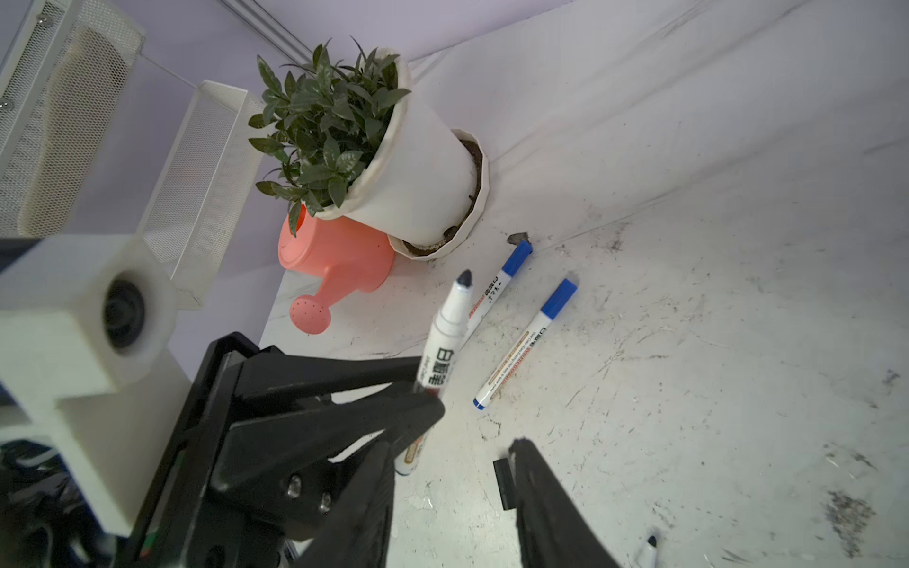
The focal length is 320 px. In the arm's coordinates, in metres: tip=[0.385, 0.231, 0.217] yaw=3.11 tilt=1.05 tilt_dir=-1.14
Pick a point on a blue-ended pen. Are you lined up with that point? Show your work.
Blue-ended pen: pixel (496, 287)
Where the gripper would land if lowered straight down: (610, 444)
Error right in the picture ≈ -0.076 m
Error up in the picture ≈ 0.128 m
Picture right, in the arm's axes = (cos(yaw), sin(yaw)) = (cos(3.11), sin(3.11)) = (-1.000, 0.032)
Picture up, in the arm's axes = (-sin(yaw), cos(yaw)) = (-0.032, -1.000)
Move = error right × picture right + error up × picture up = -0.076 × (-1.000, 0.032) + 0.128 × (-0.032, -1.000) = (0.072, -0.130) m
New position = tip + move = (0.385, 0.231) + (0.072, -0.130) = (0.457, 0.101) m
Length of the move = √(0.072² + (-0.130)²) = 0.149 m
Lined up (within 0.02 m)? 0.149 ≥ 0.02, so no
